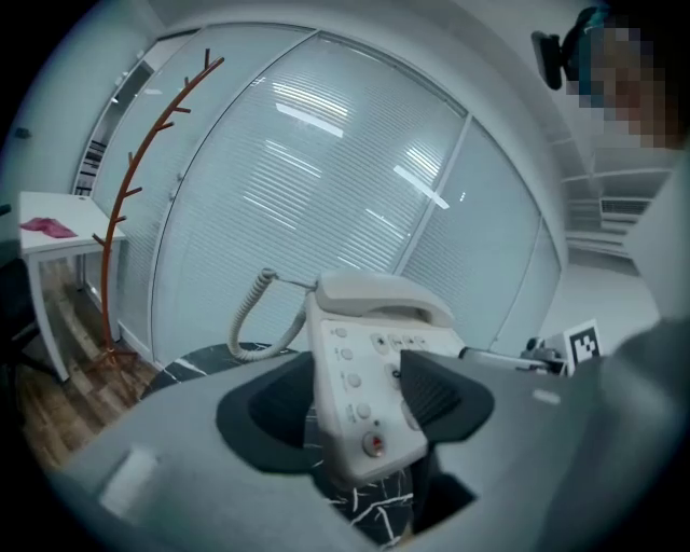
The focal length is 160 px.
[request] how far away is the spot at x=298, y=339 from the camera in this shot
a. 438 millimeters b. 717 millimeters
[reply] b
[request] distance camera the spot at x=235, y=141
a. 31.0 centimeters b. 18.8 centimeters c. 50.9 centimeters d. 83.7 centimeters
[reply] c
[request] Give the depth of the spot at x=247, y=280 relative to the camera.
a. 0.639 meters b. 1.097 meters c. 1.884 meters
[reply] a
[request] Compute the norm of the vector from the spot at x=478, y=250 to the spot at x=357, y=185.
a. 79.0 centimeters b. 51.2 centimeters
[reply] a
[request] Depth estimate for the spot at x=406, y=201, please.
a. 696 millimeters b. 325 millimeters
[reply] a
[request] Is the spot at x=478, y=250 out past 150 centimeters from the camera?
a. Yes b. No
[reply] b
